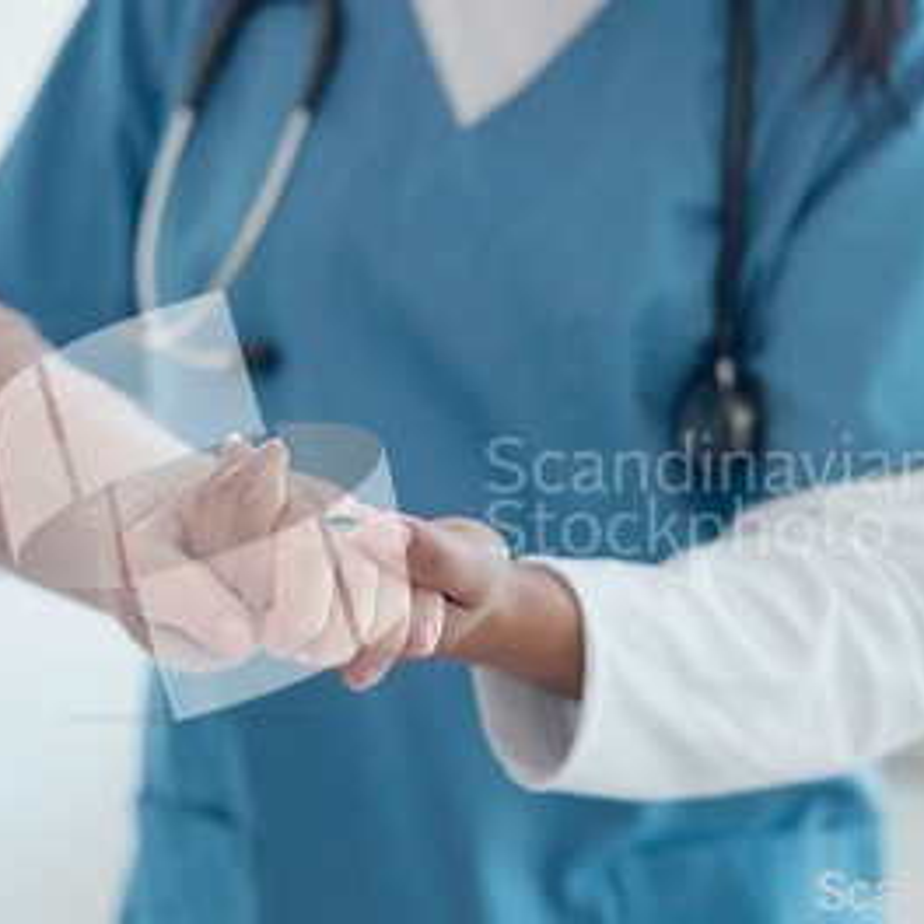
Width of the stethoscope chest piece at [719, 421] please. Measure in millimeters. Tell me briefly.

The stethoscope chest piece at [719, 421] measures 46 mm across.

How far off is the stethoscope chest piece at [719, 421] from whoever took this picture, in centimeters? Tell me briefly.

From the viewpoint of this photo, the stethoscope chest piece at [719, 421] is 162.2 cm away.

